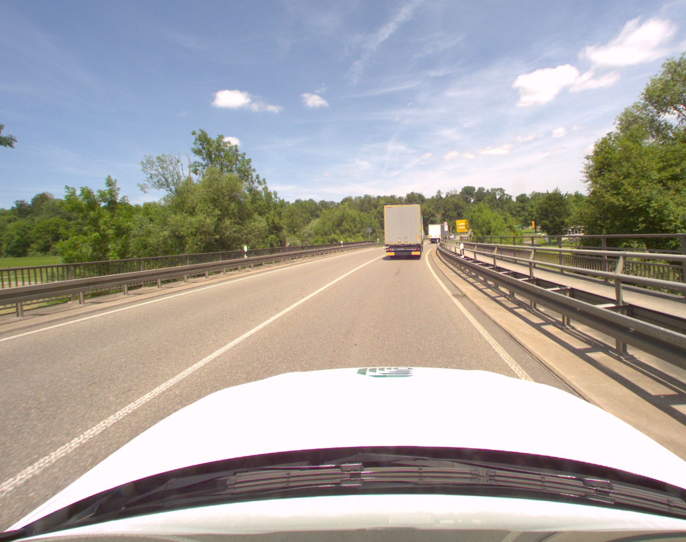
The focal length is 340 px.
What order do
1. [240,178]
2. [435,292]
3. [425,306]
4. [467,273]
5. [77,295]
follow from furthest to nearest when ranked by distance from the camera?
1. [240,178]
2. [467,273]
3. [77,295]
4. [435,292]
5. [425,306]

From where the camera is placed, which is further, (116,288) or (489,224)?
(489,224)

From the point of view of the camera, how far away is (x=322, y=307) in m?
8.08

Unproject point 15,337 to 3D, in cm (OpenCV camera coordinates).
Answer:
(-527, 103, 635)

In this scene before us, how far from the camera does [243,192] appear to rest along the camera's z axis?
2620 centimetres

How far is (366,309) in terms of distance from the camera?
7547 millimetres

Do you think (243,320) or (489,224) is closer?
(243,320)

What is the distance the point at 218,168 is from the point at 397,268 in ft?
64.5

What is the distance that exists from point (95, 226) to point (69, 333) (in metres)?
19.7

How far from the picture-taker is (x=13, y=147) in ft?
54.1

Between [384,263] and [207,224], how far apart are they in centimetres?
1281

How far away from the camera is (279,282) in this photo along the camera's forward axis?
1294cm

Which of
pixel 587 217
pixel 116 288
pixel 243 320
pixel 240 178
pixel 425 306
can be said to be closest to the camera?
pixel 243 320

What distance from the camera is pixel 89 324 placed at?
7261mm

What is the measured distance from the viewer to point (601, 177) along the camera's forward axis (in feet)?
53.2

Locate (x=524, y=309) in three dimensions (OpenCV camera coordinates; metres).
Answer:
(3.53, 0.74, 6.43)

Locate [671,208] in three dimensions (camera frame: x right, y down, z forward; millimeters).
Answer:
(10895, -1986, 10133)

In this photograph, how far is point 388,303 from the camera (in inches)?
326

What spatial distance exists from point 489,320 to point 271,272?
1247 centimetres

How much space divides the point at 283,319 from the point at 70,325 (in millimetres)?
4023

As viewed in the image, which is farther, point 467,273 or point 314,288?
point 467,273

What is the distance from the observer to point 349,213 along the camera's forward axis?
55.8m

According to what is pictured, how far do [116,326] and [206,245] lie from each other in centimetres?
1916
